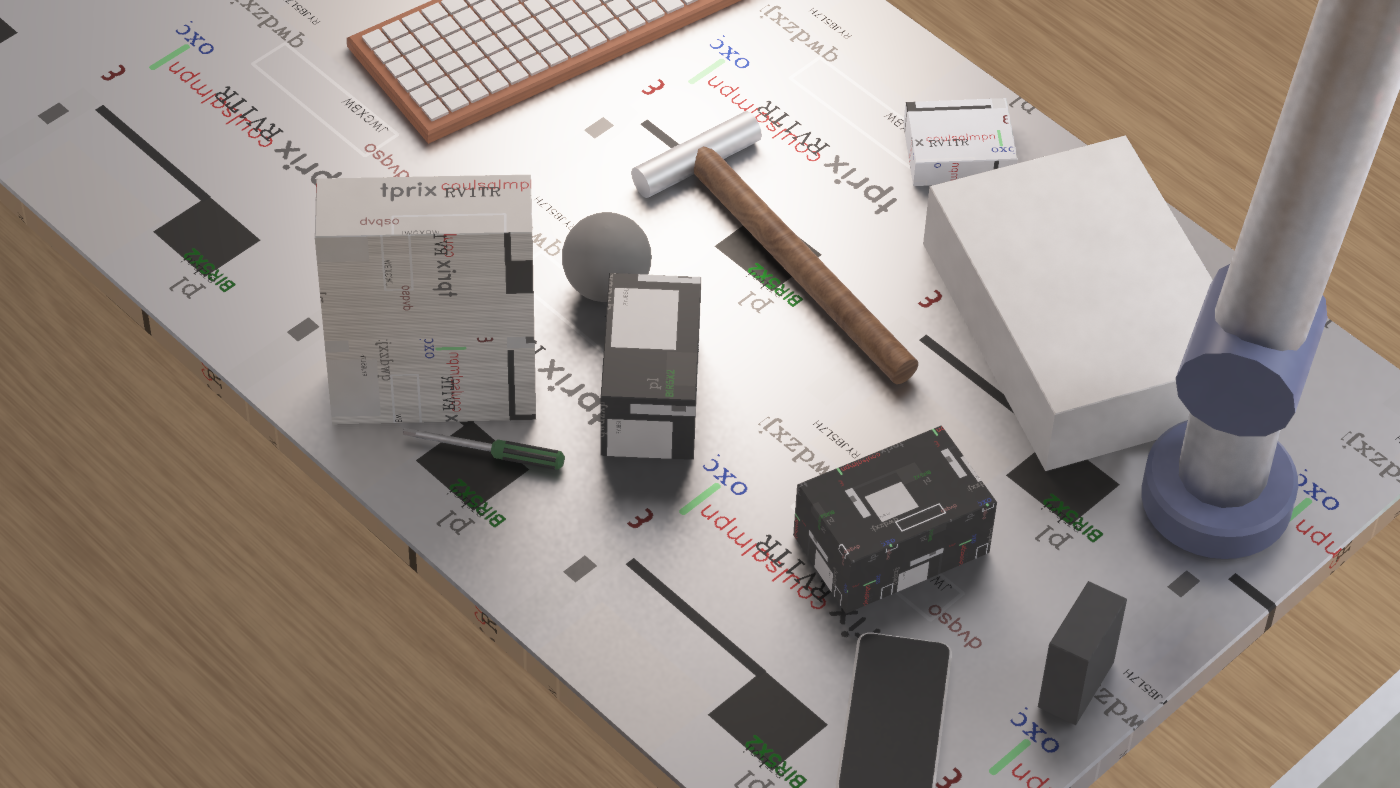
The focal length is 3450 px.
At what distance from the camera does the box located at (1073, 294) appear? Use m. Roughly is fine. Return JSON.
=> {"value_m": 2.6}
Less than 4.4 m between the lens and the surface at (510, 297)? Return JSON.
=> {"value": true}
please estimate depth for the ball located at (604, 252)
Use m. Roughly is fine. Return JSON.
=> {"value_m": 2.6}
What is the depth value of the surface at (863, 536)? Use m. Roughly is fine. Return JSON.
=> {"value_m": 2.5}
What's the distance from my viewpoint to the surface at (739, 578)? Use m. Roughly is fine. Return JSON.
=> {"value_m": 2.5}
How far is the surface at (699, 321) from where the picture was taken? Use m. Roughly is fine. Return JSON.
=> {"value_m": 2.6}
